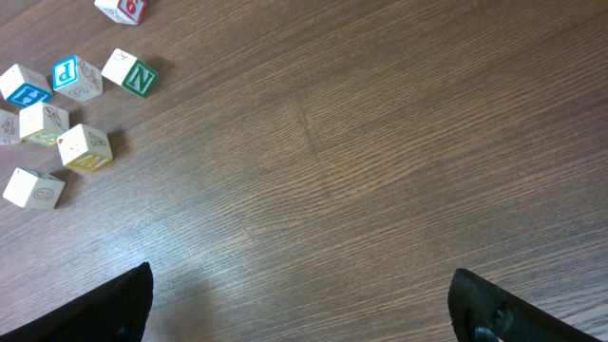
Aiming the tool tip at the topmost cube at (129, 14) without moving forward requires 7.2in left and 3.4in up.
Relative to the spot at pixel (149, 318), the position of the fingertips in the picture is higher.
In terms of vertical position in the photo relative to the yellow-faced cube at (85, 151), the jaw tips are further down.
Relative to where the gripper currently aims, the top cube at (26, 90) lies 11.5in left and 0.6in up.
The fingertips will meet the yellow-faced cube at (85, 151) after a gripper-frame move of 7.7in left, 1.1in down and 7.3in forward.
